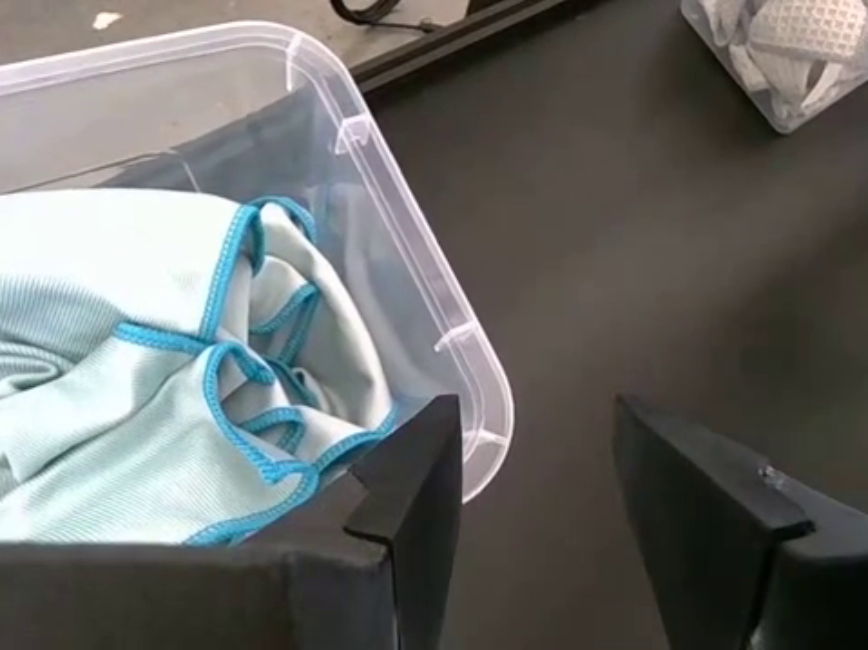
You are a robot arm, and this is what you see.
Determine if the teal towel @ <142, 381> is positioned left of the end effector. yes
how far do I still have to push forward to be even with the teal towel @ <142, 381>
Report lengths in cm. 9.6
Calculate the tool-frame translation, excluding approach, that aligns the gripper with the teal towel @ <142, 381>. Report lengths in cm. 13.5 left / 3.4 down
